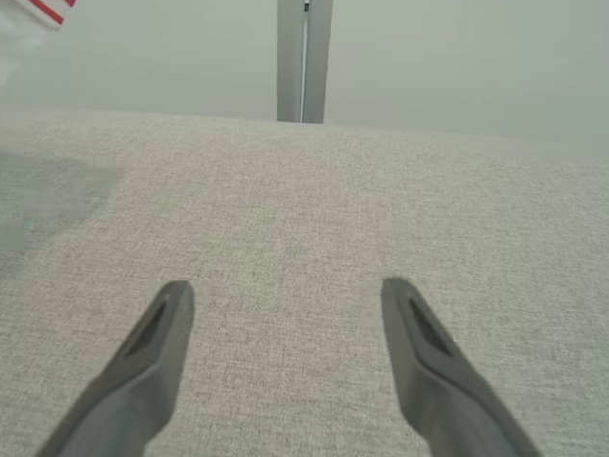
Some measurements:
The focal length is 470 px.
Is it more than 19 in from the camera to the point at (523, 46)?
Yes.
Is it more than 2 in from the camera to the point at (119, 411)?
Yes.
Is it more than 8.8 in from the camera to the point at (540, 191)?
Yes.
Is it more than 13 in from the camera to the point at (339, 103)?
Yes.
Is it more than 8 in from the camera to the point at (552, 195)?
Yes.
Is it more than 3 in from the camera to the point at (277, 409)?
Yes.
